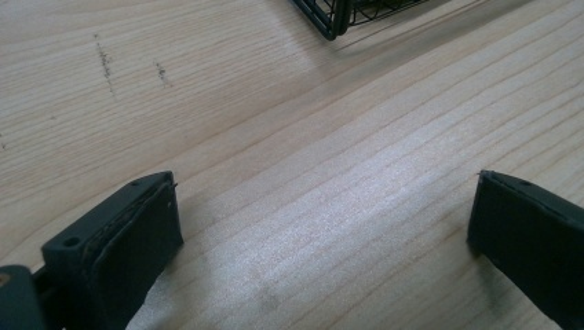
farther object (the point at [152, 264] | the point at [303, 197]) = point at [303, 197]
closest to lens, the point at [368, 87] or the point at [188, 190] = point at [188, 190]
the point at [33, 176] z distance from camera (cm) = 10.7
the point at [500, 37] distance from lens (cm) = 13.9
